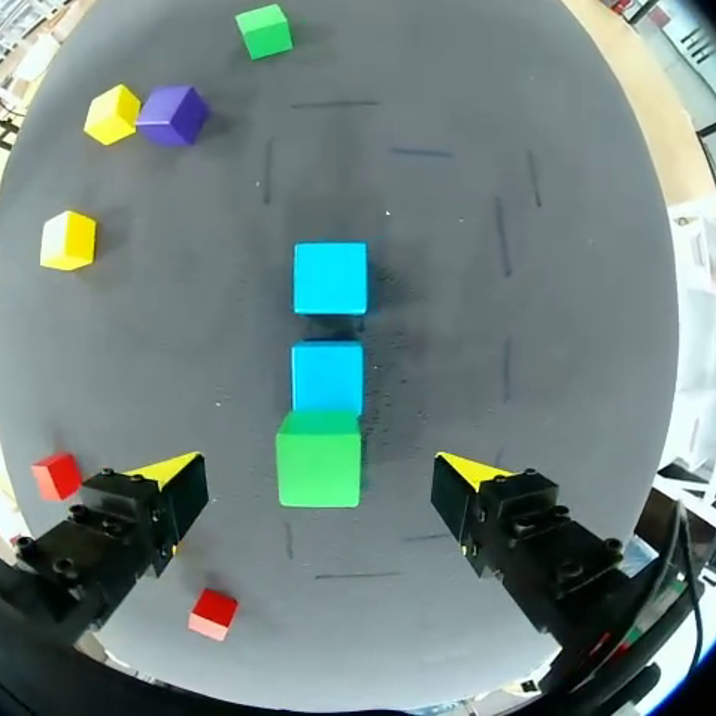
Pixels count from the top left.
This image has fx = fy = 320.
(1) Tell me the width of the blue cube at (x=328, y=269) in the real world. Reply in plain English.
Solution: The breadth of the blue cube at (x=328, y=269) is about 30 millimetres.
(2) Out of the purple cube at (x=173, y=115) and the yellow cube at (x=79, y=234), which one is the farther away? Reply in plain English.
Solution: Between the yellow cube at (x=79, y=234) and the purple cube at (x=173, y=115), the one that lies farther from the camera is the yellow cube.
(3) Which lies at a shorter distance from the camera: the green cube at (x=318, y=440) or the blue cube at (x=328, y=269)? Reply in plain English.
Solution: Of the green cube at (x=318, y=440) and the blue cube at (x=328, y=269), the camera is closer to the green cube.
